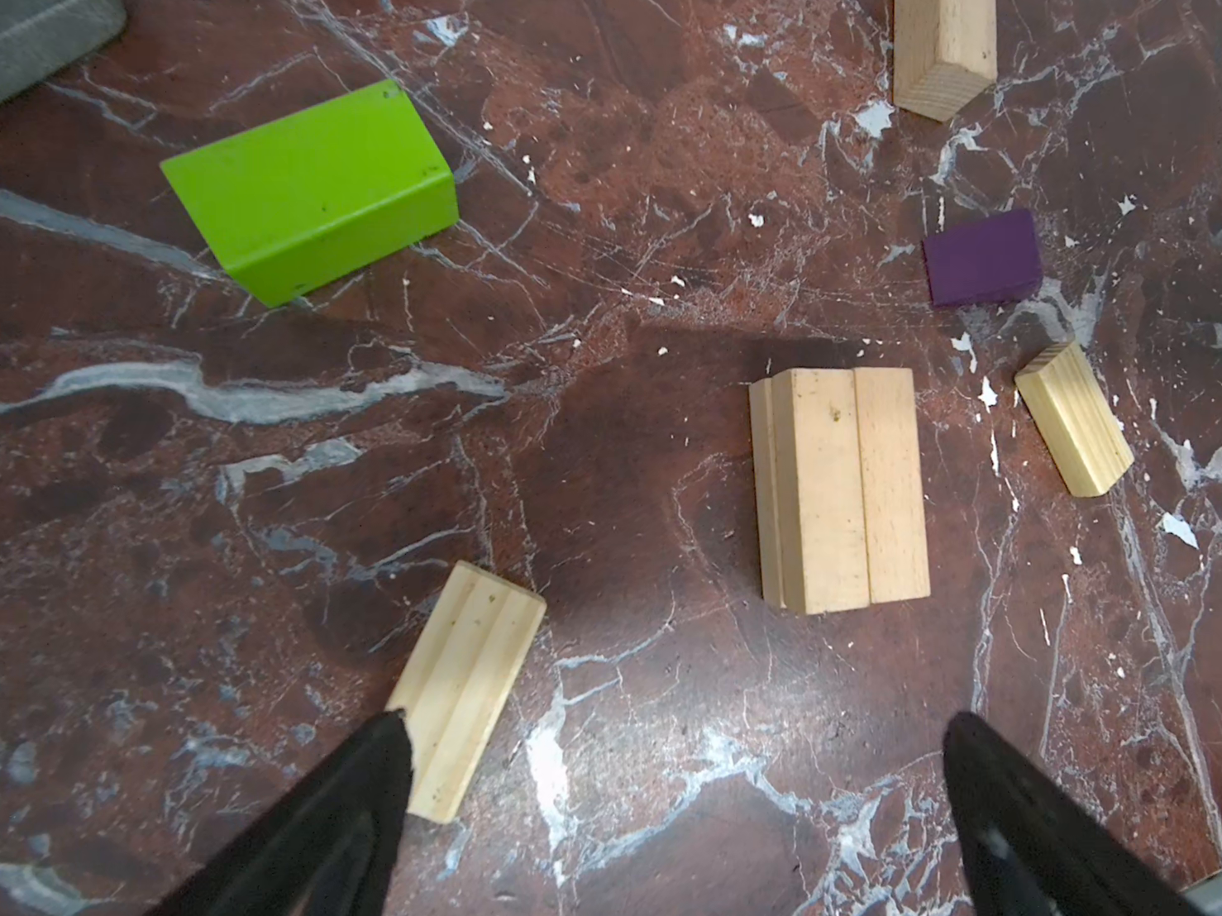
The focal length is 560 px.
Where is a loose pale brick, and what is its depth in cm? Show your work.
Position in the image: (463, 689)
Opposite edges: (402, 671), (500, 714)
Size in the image = sqrt((500 - 402)^2 + (714 - 671)^2) = 107 px
Physical size: about 3.0 cm
Depth = focal length * physical size / size in the image = 560 * 3.0 / 107 = 15.7 cm
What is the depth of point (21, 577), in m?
0.14
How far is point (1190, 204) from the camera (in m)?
0.31
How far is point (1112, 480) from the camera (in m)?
0.25
